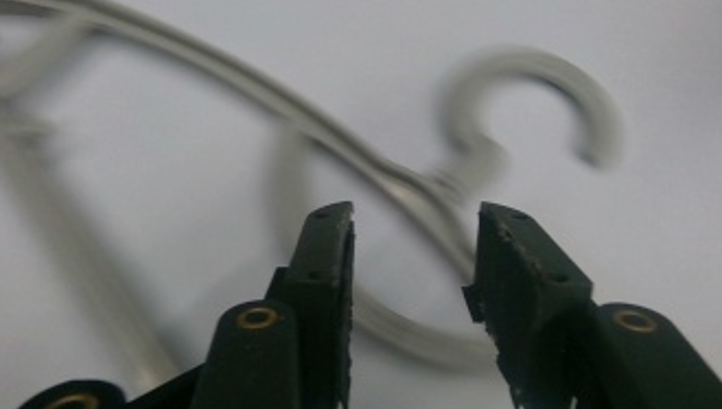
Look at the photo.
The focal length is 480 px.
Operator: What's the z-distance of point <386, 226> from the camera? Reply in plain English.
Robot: Point <386, 226> appears at a camera distance of 17.1 cm.
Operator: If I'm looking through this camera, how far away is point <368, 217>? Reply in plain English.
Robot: The range from the camera to point <368, 217> is 17.2 cm.
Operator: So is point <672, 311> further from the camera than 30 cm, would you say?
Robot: No
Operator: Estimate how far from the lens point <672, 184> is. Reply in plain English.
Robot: Point <672, 184> appears at a camera distance of 17.7 cm.
